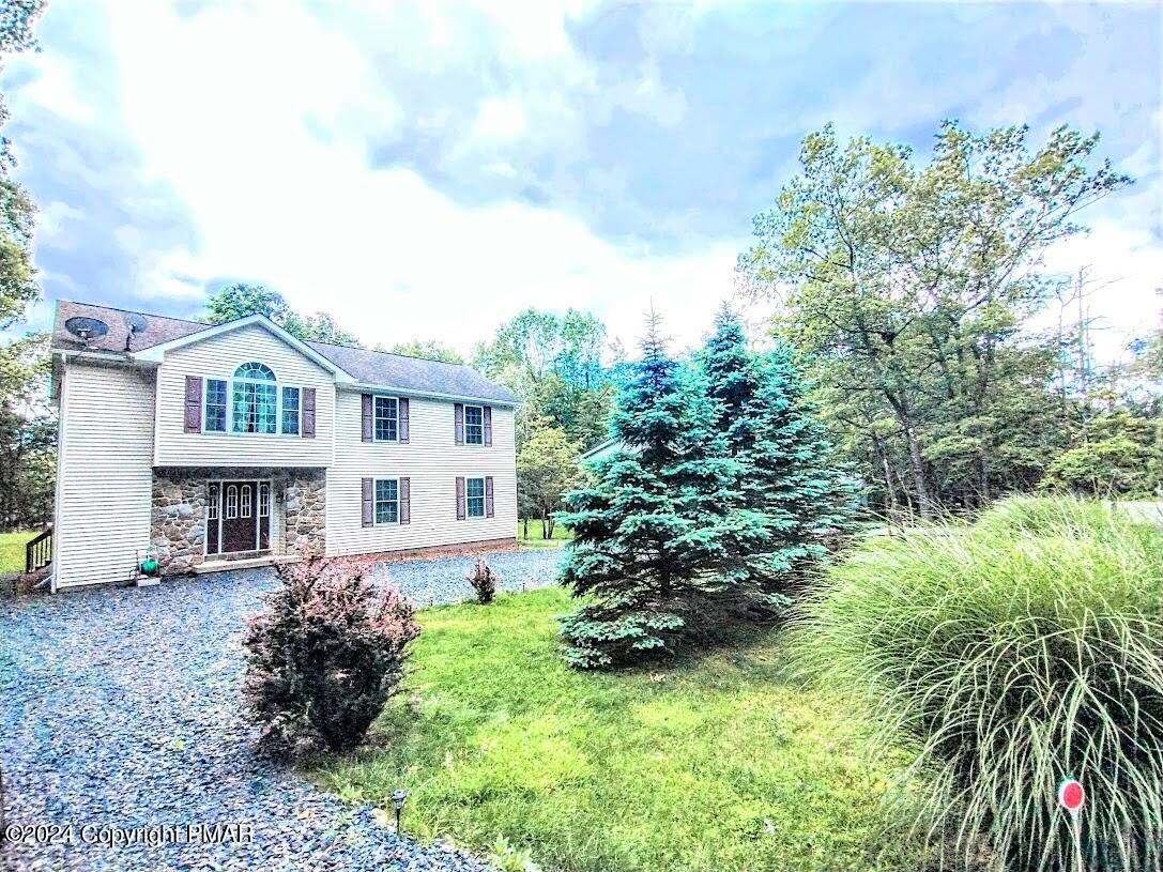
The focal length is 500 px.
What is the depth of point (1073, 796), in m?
1.814
